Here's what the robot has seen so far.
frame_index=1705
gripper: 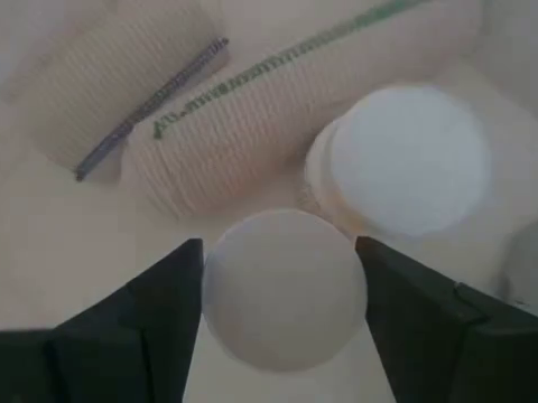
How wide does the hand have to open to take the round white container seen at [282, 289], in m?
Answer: 0.041
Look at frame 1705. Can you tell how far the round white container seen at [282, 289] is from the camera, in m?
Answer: 0.089
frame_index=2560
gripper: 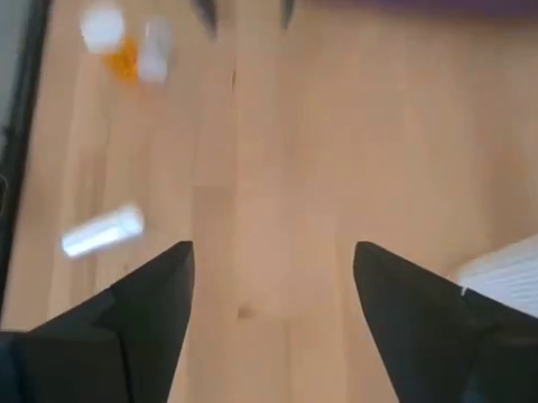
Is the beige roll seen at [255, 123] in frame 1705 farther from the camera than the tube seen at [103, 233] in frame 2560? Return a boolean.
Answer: false
